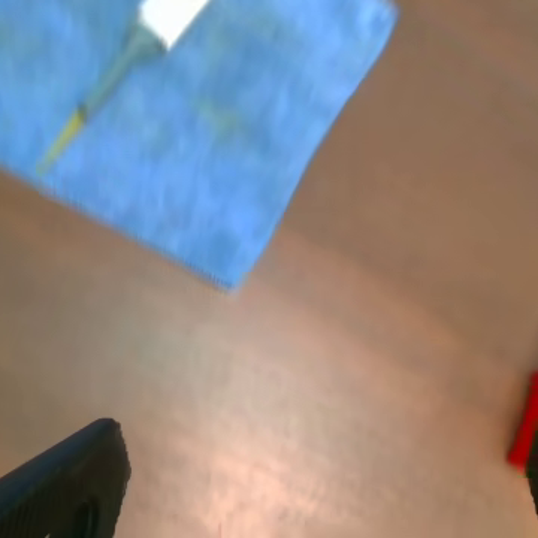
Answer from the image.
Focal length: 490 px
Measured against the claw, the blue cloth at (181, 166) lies left.
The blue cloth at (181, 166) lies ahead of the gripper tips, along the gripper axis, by 10.3 in.
